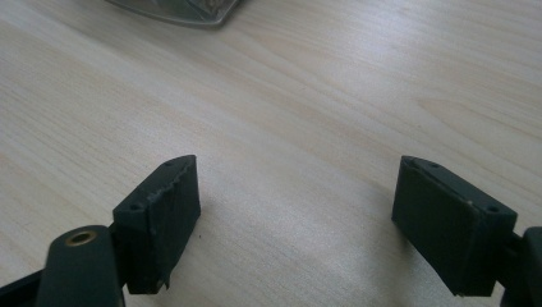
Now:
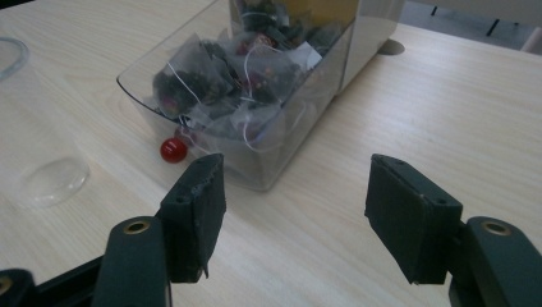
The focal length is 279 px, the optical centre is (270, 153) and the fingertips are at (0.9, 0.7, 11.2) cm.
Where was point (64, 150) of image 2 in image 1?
out of view
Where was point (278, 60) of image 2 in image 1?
out of view
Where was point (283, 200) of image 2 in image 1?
[240, 36]
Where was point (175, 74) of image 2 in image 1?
out of view
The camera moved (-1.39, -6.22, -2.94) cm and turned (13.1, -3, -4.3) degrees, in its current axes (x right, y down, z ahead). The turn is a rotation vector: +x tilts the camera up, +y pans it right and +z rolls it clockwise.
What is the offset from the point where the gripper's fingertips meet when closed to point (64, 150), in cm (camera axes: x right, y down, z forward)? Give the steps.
Same point in image 1: out of view, so can't triangulate
Depth by eye ≈ 18.6 cm
Right of the camera ≈ -13.9 cm
Down from the camera ≈ -0.2 cm
Offset = (right, down, depth) - fingertips = (-13.9, -0.2, 18.6) - (0.9, 0.7, 11.2) = (-14.8, -0.9, 7.4) cm
Between the fingers? no
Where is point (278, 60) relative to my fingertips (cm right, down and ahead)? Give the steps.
Same point in image 1: out of view, so can't triangulate
Depth by eye ≈ 20.9 cm
Right of the camera = (x - centre x) × depth / focal length = (278 - 270) × 20.9 / 279 = 0.6 cm
Down from the camera = (y - centre y) × depth / focal length = (60 - 153) × 20.9 / 279 = -7.0 cm
Offset = (right, down, depth) - fingertips = (0.6, -7.0, 20.9) - (0.9, 0.7, 11.2) = (-0.3, -7.7, 9.7) cm
Between the fingers? no
